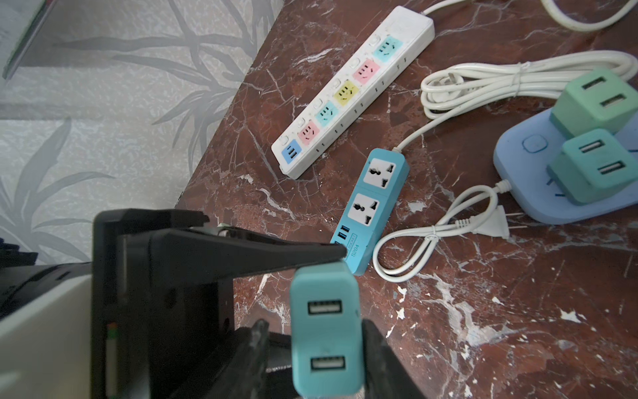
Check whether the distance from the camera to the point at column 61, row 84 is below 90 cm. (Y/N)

Y

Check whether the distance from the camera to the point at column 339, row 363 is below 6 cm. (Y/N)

N

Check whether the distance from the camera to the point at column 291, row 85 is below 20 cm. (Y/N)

N

